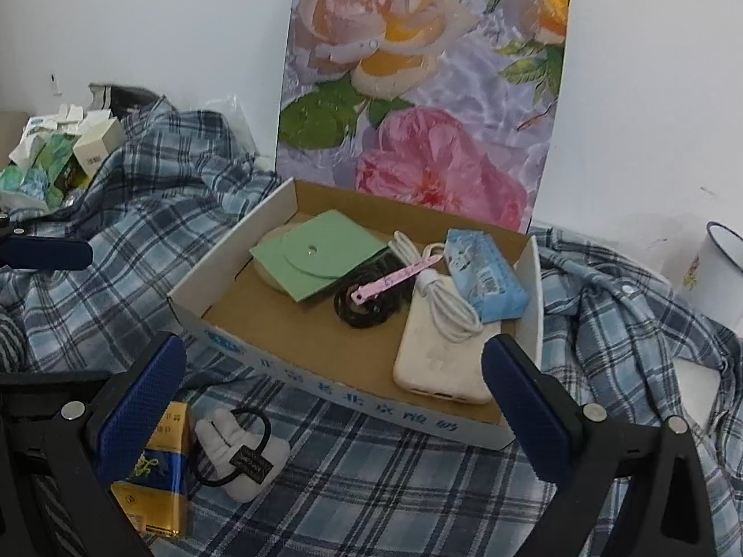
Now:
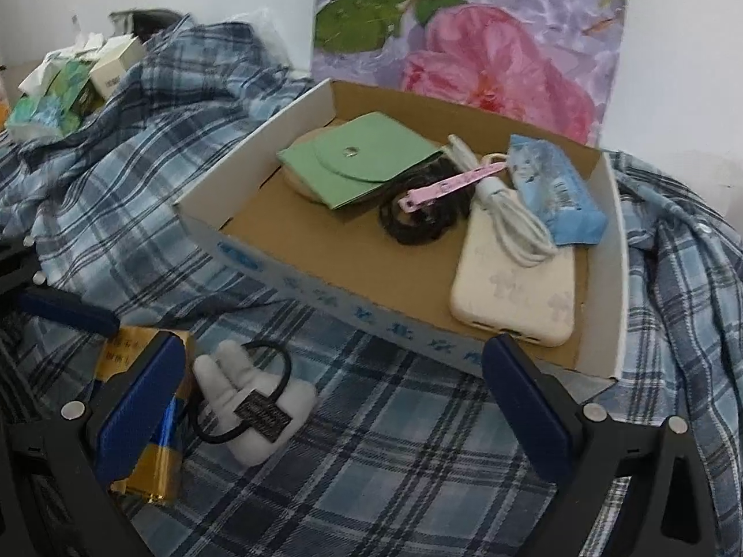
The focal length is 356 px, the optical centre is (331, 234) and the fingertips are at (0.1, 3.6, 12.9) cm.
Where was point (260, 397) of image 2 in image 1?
[248, 450]
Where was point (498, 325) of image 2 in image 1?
[432, 390]
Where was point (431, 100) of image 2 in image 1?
[381, 198]
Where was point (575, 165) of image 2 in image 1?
[502, 253]
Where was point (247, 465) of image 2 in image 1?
[240, 503]
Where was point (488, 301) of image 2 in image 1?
[424, 372]
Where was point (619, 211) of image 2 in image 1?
[539, 290]
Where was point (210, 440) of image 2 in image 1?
[210, 484]
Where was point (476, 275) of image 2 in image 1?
[414, 352]
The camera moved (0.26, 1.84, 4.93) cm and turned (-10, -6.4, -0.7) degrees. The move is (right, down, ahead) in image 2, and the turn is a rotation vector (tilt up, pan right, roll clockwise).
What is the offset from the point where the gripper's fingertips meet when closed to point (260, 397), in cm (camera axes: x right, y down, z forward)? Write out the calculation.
Same point in image 1: (248, 450)
Lens distortion: too large to triangulate
Depth by eye ≈ 12.9 cm
Right of the camera ≈ -2.9 cm
Down from the camera ≈ 6.5 cm
Offset = (right, down, depth) − fingertips = (-2.9, 6.5, 12.9) − (0.1, 3.6, 12.9) = (-3.0, 2.9, 0.0) cm
Between the fingers? no
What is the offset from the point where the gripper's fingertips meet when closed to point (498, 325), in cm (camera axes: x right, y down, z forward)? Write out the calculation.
Same point in image 1: (432, 390)
Lens distortion: too large to triangulate
Depth by eye ≈ 16.0 cm
Right of the camera ≈ 8.3 cm
Down from the camera ≈ 4.6 cm
Offset = (right, down, depth) − fingertips = (8.3, 4.6, 16.0) − (0.1, 3.6, 12.9) = (8.2, 1.0, 3.1) cm
Between the fingers? no
